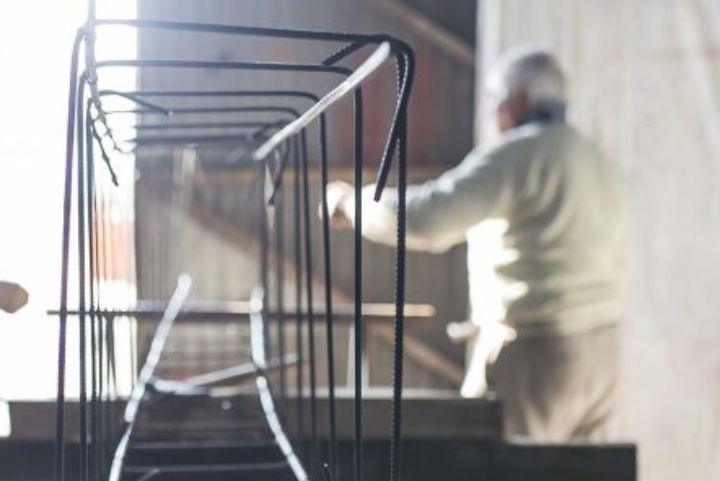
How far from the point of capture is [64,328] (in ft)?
4.09

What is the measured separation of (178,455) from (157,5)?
3.98 meters

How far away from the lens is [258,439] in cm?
227

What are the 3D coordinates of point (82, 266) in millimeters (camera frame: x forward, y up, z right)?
(1329, -27, -287)

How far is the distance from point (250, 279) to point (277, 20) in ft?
3.82

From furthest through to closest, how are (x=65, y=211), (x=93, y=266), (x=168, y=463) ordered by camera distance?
(x=168, y=463) → (x=93, y=266) → (x=65, y=211)

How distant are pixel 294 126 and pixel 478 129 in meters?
3.60

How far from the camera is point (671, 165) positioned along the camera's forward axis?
4.30 meters

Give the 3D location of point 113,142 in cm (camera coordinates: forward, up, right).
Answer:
(192, 15, -37)

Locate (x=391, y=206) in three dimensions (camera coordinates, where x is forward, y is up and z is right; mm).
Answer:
(3555, 91, 82)

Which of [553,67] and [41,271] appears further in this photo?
[41,271]

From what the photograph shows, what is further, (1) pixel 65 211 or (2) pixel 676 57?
(2) pixel 676 57

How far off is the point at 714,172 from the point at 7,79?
30.6 ft

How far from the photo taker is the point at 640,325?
437 cm

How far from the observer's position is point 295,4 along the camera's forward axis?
5890mm

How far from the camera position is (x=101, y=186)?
85.9 inches

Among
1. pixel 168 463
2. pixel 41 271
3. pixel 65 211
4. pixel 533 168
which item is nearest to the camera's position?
pixel 65 211

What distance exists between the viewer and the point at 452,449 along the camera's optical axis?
2.26 meters

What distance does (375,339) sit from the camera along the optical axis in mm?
5868

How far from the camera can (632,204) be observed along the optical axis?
4.35 m

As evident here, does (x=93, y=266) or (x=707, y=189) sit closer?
(x=93, y=266)

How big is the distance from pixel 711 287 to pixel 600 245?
868 mm

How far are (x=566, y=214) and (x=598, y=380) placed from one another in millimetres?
472
